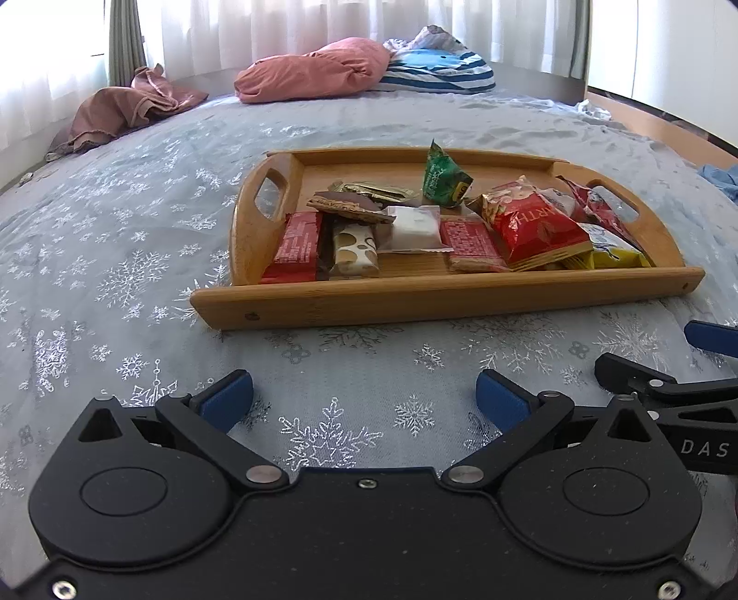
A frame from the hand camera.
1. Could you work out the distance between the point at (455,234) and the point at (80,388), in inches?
10 in
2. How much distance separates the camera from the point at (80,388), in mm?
126 mm
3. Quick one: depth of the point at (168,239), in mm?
239 mm
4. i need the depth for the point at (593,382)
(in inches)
6 in
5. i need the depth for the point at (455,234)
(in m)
0.22 m
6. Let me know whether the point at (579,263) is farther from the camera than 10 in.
no
